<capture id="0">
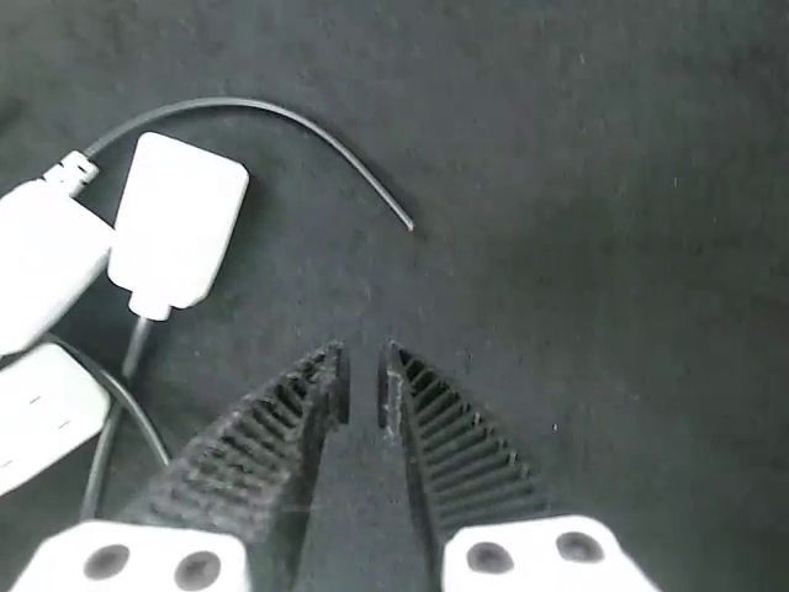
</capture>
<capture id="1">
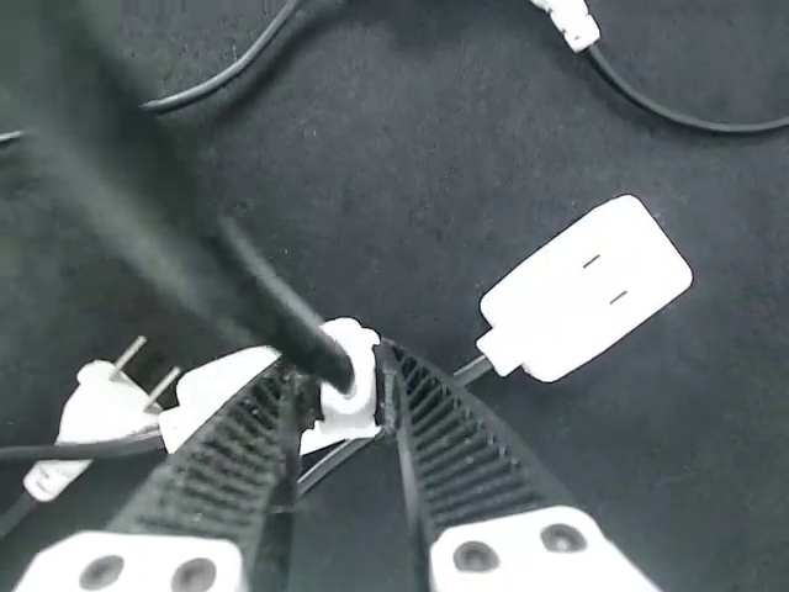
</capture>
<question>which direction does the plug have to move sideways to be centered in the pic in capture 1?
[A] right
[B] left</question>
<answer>B</answer>
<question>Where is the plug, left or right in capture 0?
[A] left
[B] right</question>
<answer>A</answer>
